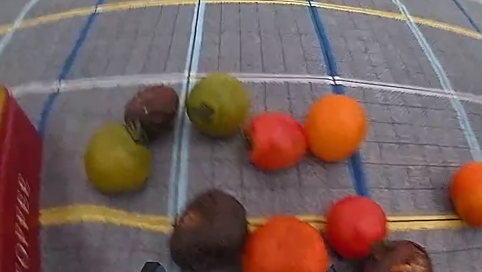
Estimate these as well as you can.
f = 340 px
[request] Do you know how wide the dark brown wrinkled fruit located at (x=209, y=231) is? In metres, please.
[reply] Around 0.031 metres across.
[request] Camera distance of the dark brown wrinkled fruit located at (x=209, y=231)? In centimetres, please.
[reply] That's 14.3 centimetres.
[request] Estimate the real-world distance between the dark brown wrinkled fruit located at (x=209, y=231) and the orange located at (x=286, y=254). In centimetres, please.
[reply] roughly 3.4 centimetres
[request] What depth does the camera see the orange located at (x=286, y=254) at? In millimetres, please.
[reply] I'd say 140 millimetres.
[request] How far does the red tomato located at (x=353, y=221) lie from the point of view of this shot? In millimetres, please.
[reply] I'd estimate 151 millimetres.
